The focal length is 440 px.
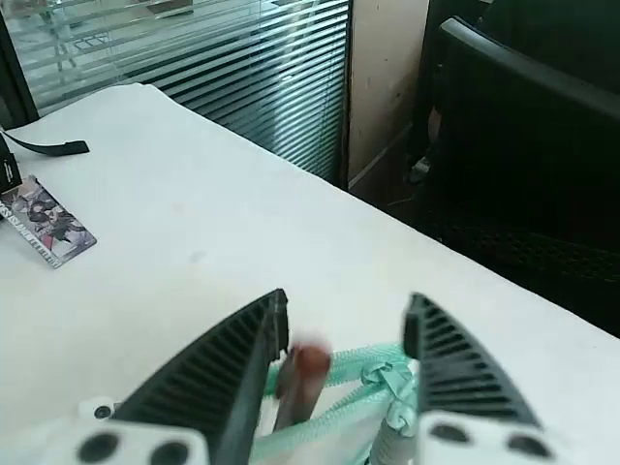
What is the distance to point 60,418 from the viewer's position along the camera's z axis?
34.5 centimetres

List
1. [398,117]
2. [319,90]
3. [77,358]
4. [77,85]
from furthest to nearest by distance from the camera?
[398,117] > [319,90] > [77,85] > [77,358]

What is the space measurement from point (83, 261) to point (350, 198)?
32.2 cm

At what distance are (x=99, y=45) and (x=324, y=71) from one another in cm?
64.1

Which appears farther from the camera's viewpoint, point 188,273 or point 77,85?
point 77,85

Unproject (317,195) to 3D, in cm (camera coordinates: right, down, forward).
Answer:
(-0.5, -5.0, 58.1)

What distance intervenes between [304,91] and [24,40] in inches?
27.41

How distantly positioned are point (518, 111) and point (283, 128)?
2.458 feet

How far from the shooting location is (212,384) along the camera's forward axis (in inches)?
3.63

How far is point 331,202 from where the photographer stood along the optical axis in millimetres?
574

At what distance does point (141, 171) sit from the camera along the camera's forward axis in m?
0.573

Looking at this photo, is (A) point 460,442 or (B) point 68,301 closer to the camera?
(A) point 460,442

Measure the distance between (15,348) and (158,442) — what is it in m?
0.397

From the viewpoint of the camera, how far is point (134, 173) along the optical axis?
0.568 meters

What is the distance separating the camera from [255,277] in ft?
1.547

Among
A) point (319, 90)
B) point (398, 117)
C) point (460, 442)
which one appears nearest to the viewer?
point (460, 442)

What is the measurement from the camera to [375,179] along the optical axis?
1.598 meters

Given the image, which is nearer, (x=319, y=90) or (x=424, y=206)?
(x=424, y=206)

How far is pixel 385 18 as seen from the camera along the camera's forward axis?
125.6 cm

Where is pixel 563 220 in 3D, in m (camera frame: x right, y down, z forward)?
(0.353, -0.018, 0.638)

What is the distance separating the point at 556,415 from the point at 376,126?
1.226 metres

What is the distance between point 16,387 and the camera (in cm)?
35.7

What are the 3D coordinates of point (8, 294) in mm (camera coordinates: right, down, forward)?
(-299, 59, 418)
